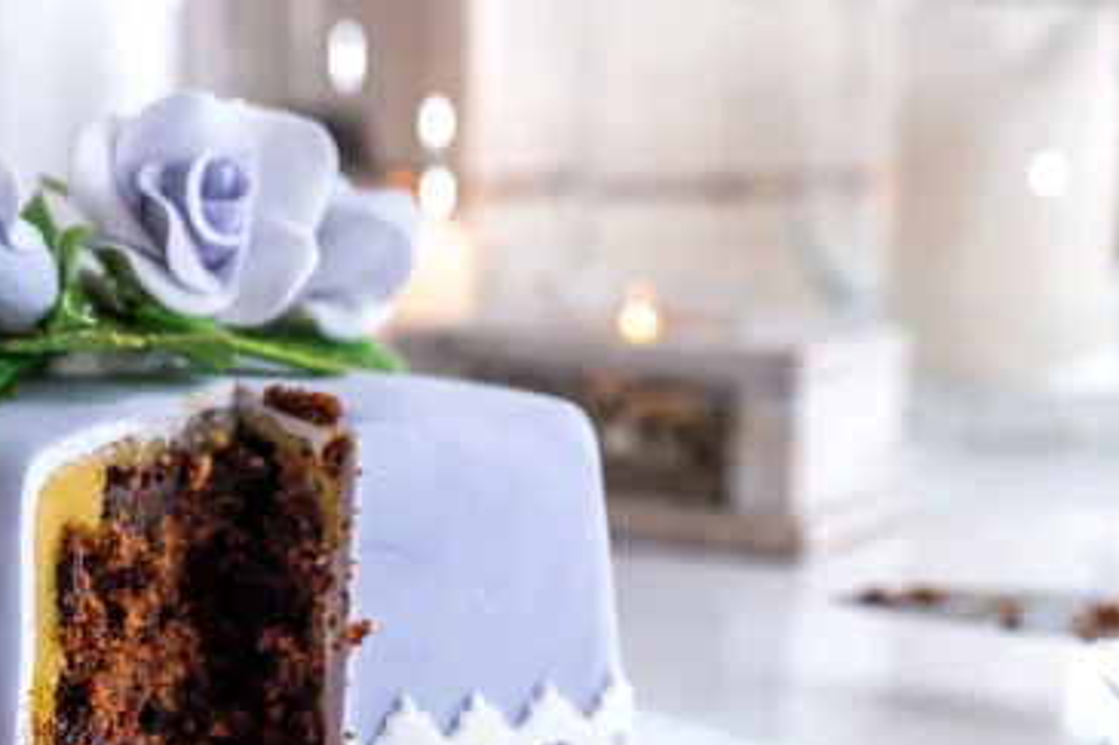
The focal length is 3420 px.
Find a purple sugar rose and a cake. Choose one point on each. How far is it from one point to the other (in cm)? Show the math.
Purple sugar rose: at (210, 203), depth ≈ 66.3 cm
Cake: at (136, 538), depth ≈ 63.9 cm
Gap across the image ≈ 6.7 cm
Depth gap = 66.3 − 63.9 = 2.4 cm
Straight-line distance = √(gap across the image² + depth gap²) = √(6.7² + 2.4²) = 7.1 cm
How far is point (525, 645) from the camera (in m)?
0.673
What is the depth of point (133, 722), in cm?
64.8
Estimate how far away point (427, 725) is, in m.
0.655
